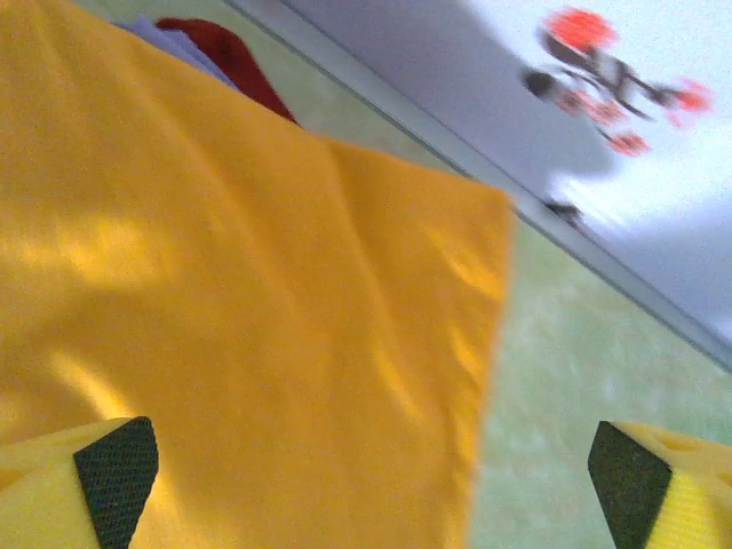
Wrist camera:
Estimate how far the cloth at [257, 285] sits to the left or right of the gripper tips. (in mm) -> Left: 45 mm.
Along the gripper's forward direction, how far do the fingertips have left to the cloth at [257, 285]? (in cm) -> Approximately 8.1 cm.
